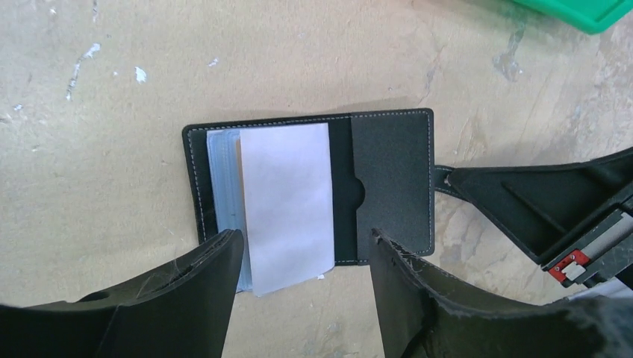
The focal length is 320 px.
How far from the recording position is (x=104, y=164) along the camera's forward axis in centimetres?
16.2

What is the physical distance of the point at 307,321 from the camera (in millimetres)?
228

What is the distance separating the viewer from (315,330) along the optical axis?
0.761ft

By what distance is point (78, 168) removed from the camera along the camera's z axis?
158 mm

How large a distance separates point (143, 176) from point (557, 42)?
1.146 feet

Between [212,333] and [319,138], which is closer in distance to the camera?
[212,333]

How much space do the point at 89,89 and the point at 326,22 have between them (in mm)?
134

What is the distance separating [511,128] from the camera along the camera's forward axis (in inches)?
10.98

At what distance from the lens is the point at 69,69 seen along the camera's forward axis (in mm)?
150

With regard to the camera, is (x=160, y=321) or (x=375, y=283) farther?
(x=375, y=283)

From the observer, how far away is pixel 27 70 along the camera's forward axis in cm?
14.4

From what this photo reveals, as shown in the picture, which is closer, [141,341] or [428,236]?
[141,341]

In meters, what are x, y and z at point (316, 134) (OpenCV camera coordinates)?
(-0.003, -0.028, 0.186)

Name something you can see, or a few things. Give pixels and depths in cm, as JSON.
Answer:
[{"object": "pale card", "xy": [287, 202], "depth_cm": 18.4}, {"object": "wallet", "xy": [392, 187], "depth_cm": 21.4}]

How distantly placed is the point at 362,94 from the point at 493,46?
128 millimetres

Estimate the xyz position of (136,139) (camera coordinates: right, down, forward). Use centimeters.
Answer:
(-9.6, -2.2, 16.6)

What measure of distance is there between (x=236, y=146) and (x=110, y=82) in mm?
69

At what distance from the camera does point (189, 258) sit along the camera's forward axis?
10.1cm
